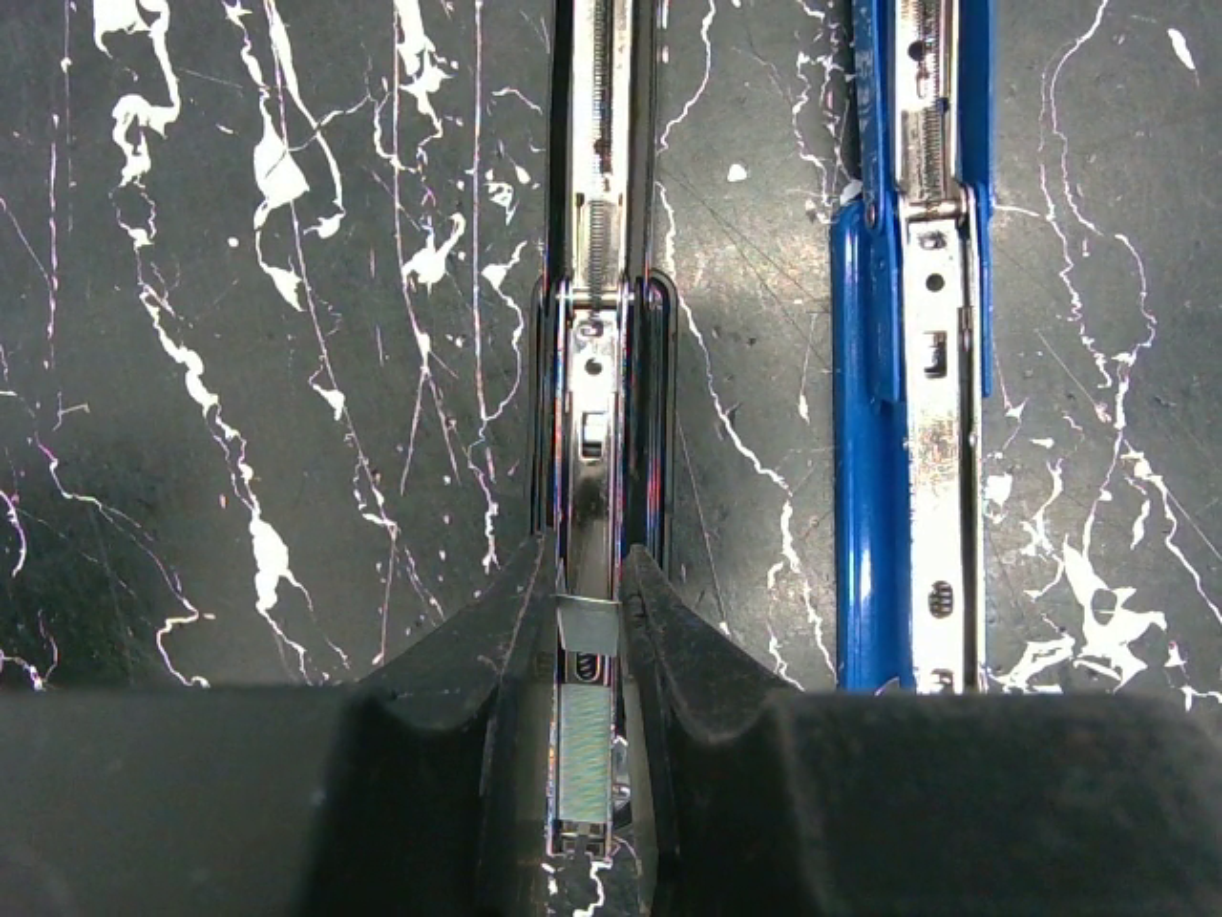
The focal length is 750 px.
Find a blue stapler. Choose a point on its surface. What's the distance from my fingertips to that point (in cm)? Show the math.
Where the fingertips would meet: pixel (588, 558), depth ≈ 14.9 cm
Blue stapler: pixel (909, 243), depth ≈ 15.9 cm
Ahead = object depth − fingertip depth = 15.9 − 14.9 = 1.0 cm
Right of the fingertips ≈ 6.9 cm
Down from the fingertips ≈ -6.6 cm
Distance = √(ahead² + right² + down²) = √(1.0² + 6.9² + (-6.6)²) = 9.6 cm
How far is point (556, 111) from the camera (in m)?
0.165
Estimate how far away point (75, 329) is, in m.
0.215
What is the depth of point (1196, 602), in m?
0.188
